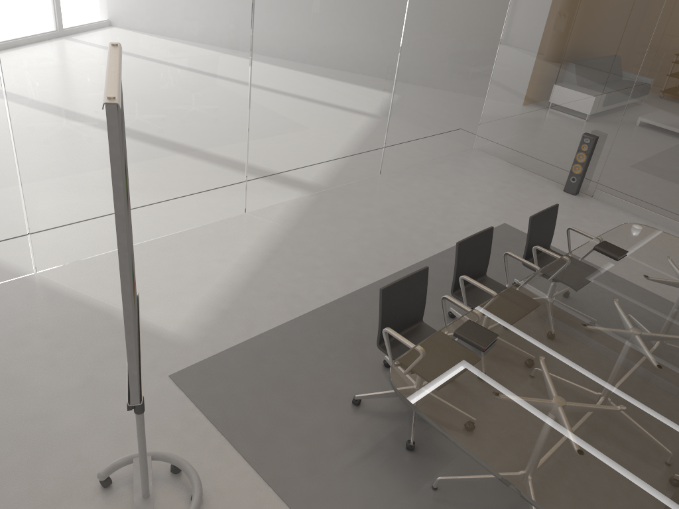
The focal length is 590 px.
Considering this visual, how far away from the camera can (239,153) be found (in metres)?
5.16

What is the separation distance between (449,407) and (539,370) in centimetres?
59

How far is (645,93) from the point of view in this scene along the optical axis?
243 inches

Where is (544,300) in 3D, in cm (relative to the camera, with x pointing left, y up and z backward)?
(-121, -27, -349)

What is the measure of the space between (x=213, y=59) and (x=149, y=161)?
93 cm

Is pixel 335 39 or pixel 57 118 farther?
pixel 335 39

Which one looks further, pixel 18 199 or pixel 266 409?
pixel 18 199

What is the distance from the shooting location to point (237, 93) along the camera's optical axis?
4.86 metres

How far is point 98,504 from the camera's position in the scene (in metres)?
2.81

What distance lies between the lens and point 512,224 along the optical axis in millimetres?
6013

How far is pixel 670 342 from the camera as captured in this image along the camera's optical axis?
10.7 ft

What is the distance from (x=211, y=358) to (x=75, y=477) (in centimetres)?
107

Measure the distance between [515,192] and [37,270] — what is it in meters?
4.95

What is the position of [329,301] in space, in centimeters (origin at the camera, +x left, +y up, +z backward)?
(7, -36, -447)

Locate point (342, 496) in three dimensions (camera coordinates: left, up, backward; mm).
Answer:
(-15, -1239, -3007)

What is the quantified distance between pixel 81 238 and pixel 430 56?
13.4ft

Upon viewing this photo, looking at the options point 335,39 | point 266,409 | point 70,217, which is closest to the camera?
point 266,409

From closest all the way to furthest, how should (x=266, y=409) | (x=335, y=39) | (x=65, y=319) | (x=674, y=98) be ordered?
(x=266, y=409), (x=65, y=319), (x=335, y=39), (x=674, y=98)

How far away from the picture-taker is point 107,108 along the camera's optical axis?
4.90ft

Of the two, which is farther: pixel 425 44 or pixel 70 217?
pixel 425 44

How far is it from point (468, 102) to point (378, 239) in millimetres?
2885

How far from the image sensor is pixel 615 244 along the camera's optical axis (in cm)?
425

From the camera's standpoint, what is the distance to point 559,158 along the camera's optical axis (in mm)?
7061
